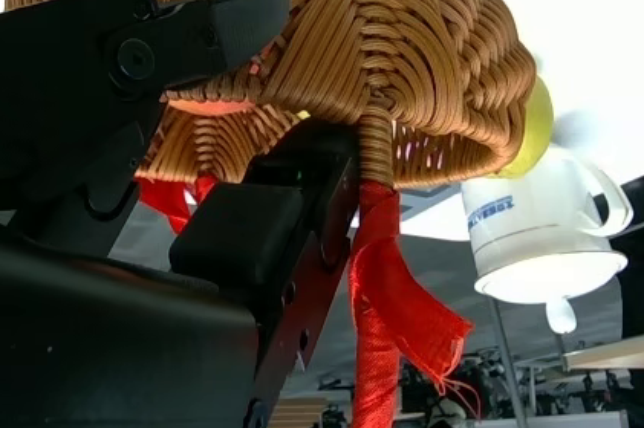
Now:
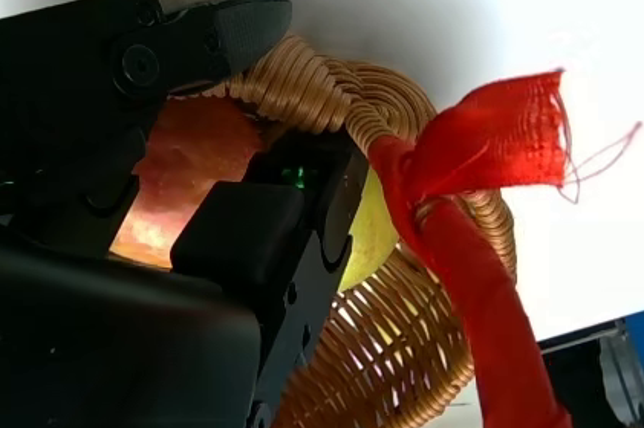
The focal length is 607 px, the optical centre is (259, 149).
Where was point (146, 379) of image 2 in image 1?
on the gripper
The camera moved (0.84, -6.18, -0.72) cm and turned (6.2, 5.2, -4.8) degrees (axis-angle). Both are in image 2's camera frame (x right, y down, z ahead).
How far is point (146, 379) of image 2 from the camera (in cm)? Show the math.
Match in image 1: it moves with the camera, so can't triangulate
Estimated depth ~ 7.1 cm
